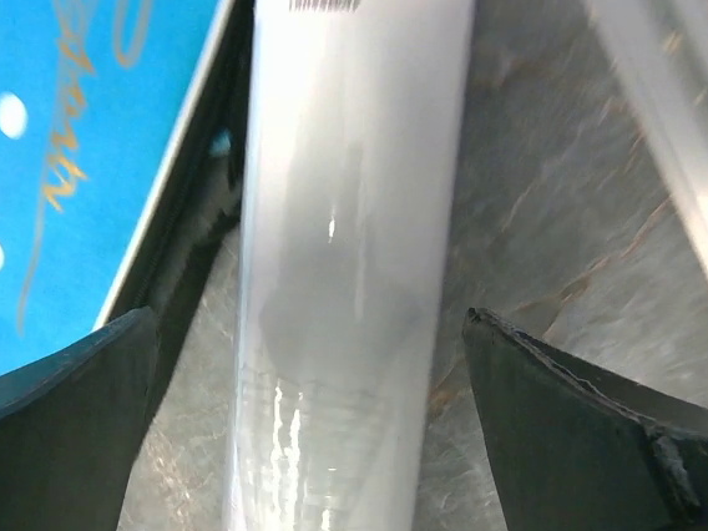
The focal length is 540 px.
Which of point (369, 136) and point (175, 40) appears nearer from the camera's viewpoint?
point (369, 136)

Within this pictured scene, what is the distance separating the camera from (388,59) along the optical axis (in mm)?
135

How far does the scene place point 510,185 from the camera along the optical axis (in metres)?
0.195

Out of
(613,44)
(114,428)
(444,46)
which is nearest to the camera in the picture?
(114,428)

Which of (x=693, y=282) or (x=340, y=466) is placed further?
(x=693, y=282)

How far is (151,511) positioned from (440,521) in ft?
0.451

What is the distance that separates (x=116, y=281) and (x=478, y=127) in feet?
0.495

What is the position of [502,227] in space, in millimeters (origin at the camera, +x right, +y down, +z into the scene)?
(53, -14, 197)

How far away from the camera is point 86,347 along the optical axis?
108 mm

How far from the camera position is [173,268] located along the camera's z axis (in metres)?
0.214

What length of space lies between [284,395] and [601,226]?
0.121 metres

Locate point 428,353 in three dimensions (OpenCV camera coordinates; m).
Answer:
(0.020, 0.024, 0.152)

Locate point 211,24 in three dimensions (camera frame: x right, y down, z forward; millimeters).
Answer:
(-50, -85, 184)

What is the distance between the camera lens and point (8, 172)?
0.225 m

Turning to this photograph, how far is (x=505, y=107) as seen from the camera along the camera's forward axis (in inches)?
7.59

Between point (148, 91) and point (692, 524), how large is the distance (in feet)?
0.650

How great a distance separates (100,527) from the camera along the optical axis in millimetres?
107

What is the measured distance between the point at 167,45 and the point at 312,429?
143 millimetres

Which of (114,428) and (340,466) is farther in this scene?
(340,466)

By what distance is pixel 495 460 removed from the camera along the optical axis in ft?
0.422

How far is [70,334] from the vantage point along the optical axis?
8.68 inches

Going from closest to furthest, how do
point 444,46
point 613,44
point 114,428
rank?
1. point 114,428
2. point 444,46
3. point 613,44

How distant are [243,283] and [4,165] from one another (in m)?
0.150
